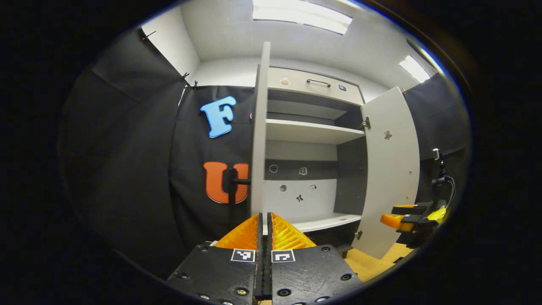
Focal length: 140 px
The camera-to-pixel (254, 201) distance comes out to 15.3 cm.
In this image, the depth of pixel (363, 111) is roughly 45.5 cm.
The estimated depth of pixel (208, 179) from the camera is 68.8 cm.
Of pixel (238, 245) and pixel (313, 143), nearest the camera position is pixel (238, 245).
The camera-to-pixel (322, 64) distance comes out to 157.7 cm.
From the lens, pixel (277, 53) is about 141.6 cm away.
